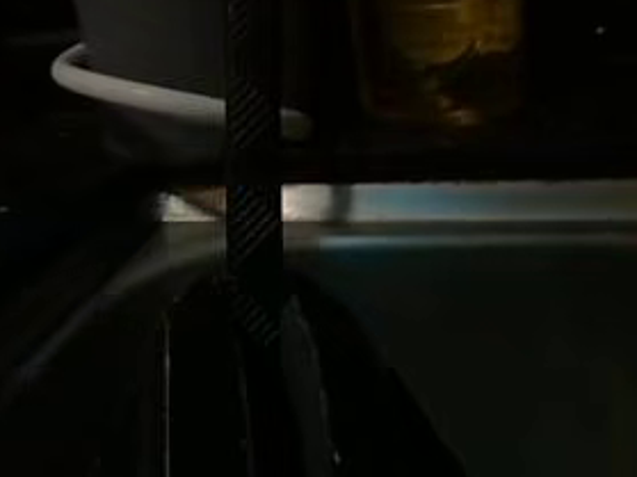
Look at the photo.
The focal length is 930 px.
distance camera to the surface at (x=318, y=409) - 7.6 centimeters
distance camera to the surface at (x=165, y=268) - 40.6 centimeters
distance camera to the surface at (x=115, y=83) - 40.7 centimeters
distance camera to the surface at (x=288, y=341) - 8.5 centimeters
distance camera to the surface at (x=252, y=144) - 9.2 centimeters
